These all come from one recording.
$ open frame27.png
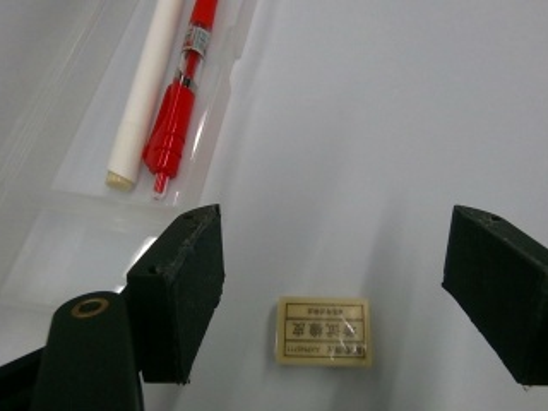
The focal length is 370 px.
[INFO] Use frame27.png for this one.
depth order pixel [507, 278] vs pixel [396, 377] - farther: pixel [396, 377]
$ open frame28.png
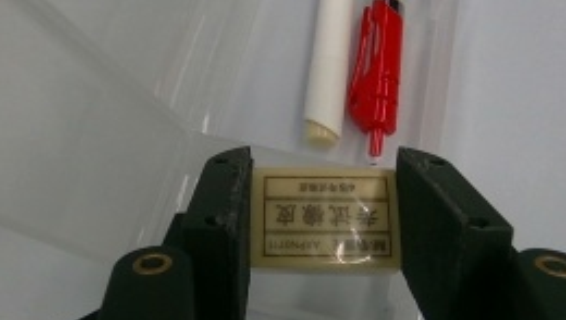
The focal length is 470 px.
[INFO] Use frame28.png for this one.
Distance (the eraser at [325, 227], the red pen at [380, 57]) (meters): 0.083
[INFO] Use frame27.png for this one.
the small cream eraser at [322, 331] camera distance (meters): 0.125
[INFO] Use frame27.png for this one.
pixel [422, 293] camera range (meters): 0.141
